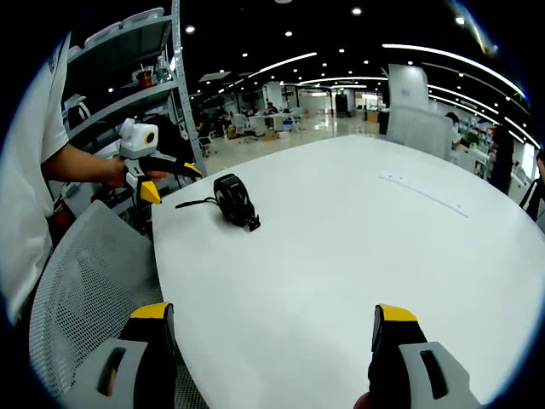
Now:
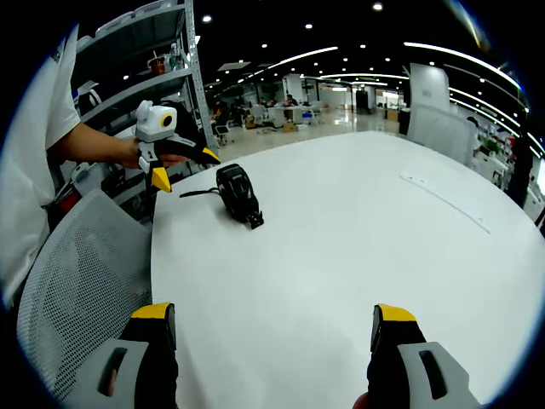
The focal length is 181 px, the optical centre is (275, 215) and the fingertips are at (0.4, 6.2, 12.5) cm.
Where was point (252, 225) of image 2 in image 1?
[250, 228]
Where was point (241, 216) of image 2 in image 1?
[240, 221]
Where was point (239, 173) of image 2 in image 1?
[236, 182]
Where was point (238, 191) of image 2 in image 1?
[236, 198]
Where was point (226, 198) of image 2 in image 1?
[225, 205]
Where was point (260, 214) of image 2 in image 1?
[256, 217]
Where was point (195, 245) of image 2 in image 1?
[196, 251]
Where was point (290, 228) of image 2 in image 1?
[285, 229]
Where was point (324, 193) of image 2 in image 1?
[312, 196]
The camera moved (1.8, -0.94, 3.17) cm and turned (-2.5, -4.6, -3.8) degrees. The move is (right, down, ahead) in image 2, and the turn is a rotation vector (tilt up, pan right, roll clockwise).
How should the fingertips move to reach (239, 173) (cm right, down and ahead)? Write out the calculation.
Same point in image 1: (236, 182)
Lens distortion: small
With the camera's turn undone = (236, 182) rotated by (2.5, 4.6, 3.8) degrees = (253, 172)
Shift in x = 253 − 239 = 14 px
Pixels from centre = 253 − 275 = -22 px
Depth = (focal length × move right − pixels from centre × move ahead) / shift = (181 × 1.8 − (-22) × 3.17) / 14 = (325.8 − (-69.74)) / 14 = 395.54 / 14 = 28.3 cm
Right of the camera ≈ -5.7 cm
Down from the camera ≈ -6.7 cm
Offset = (right, down, depth) − fingertips = (-5.7, -6.7, 28.3) − (0.4, 6.2, 12.5) = (-6.1, -12.9, 15.8) cm
Between the fingers? no
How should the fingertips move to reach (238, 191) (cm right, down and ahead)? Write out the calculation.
Same point in image 1: (236, 198)
Lens distortion: small
With the camera's turn undone = (236, 198) rotated by (2.5, 4.6, 3.8) degrees = (252, 188)
Shift in x = 252 − 238 = 14 px
Pixels from centre = 252 − 275 = -23 px
Depth = (focal length × move right − pixels from centre × move ahead) / shift = (181 × 1.8 − (-23) × 3.17) / 14 = (325.8 − (-72.91)) / 14 = 398.71 / 14 = 28.5 cm
Right of the camera ≈ -6.0 cm
Down from the camera ≈ -3.8 cm
Offset = (right, down, depth) − fingertips = (-6.0, -3.8, 28.5) − (0.4, 6.2, 12.5) = (-6.4, -10.0, 16.0) cm
Between the fingers? no
